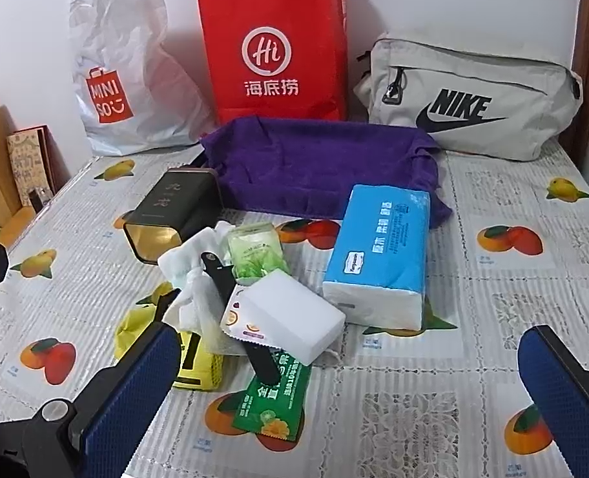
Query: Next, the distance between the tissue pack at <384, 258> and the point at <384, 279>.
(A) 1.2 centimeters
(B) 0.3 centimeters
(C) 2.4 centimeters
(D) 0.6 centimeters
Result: C
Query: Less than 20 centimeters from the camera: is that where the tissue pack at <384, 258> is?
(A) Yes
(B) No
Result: B
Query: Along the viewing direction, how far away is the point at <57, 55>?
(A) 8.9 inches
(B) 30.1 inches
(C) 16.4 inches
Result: B
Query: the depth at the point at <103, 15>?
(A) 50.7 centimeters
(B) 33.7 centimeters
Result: A
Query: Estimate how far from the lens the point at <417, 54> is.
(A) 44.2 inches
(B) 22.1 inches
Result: B
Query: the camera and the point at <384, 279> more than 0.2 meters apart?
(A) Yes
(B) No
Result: A
